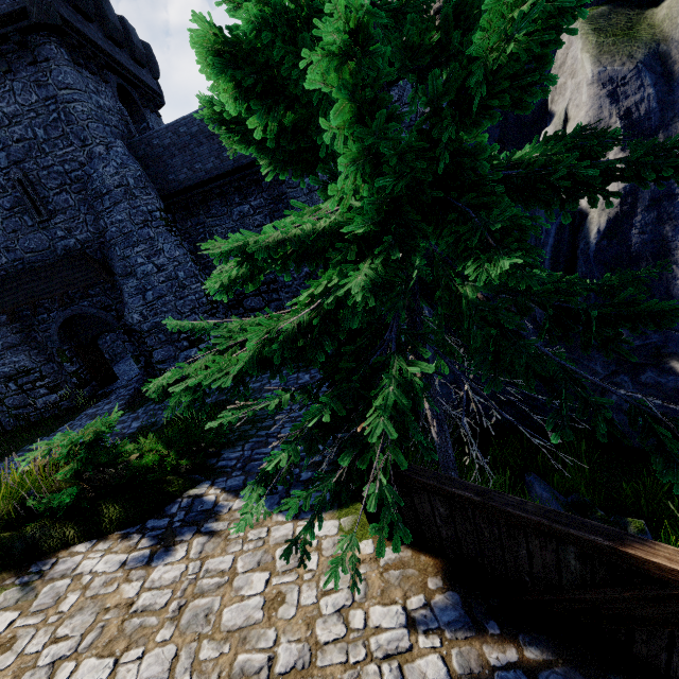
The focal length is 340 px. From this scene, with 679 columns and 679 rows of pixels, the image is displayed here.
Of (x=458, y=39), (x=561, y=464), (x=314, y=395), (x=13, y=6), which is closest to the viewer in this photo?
(x=458, y=39)

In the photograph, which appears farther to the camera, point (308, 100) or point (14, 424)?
point (14, 424)

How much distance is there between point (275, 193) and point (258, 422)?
450 inches

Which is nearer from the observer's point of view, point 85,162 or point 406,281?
point 406,281

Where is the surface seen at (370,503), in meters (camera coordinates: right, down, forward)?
(0.24, 1.25, 2.58)

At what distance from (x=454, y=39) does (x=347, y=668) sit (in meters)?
5.43

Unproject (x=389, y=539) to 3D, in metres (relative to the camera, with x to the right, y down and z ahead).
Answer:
(0.61, 2.43, 4.12)

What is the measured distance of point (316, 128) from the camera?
3559 millimetres

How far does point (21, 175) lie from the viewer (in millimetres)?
13859

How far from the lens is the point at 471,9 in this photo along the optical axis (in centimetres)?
274

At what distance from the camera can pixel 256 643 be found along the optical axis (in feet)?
10.7

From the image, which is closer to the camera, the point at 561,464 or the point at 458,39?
the point at 458,39

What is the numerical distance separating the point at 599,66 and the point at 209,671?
9.17 meters

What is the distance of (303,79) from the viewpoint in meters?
2.64

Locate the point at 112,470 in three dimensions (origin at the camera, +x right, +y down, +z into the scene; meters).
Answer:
(-4.06, 2.35, 6.09)

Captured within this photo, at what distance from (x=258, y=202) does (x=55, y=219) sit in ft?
28.2

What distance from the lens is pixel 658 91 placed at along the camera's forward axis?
195 inches

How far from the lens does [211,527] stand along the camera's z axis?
4.86 m

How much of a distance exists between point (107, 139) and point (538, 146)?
1709 centimetres

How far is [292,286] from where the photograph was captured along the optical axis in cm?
1639

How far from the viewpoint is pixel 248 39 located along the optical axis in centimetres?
236

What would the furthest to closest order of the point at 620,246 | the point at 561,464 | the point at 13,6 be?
1. the point at 13,6
2. the point at 561,464
3. the point at 620,246

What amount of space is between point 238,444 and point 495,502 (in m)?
5.96
